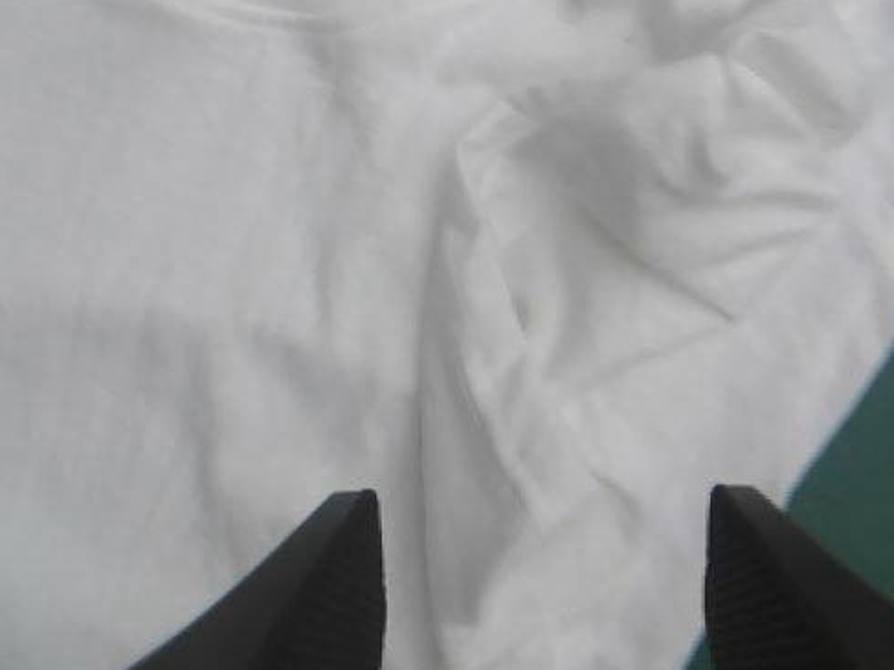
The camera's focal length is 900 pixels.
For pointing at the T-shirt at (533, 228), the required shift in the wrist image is up.
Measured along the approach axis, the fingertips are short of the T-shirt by 12.8 cm.
